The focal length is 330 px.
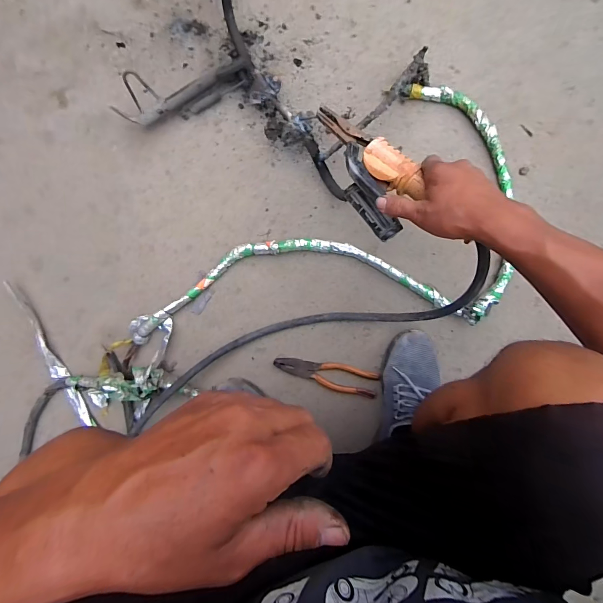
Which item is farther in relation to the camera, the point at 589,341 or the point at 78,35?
the point at 78,35

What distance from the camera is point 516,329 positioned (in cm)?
58.9

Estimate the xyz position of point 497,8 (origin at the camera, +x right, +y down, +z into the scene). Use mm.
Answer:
(317, -473, 539)

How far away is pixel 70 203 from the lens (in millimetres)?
592

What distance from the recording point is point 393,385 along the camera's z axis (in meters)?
0.56

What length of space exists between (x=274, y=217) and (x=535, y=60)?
0.49 m

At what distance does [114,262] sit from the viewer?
600 mm

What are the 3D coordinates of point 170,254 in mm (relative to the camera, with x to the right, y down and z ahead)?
(-237, -86, 604)

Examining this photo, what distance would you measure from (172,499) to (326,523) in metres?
0.08

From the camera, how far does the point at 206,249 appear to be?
0.60m

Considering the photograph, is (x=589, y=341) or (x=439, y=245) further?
(x=439, y=245)

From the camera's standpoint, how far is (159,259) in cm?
60.5

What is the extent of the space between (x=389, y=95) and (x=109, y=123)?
46.9cm

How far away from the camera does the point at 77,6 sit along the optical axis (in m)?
0.56

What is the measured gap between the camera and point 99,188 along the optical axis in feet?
1.93

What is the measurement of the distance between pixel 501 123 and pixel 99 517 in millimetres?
713

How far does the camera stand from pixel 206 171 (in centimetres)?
59.1

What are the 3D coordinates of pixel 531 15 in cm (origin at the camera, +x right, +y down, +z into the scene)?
(36.6, -45.6, 53.4)

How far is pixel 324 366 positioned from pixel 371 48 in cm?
54.6

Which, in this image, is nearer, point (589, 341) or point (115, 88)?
point (589, 341)

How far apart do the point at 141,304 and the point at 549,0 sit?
0.84m
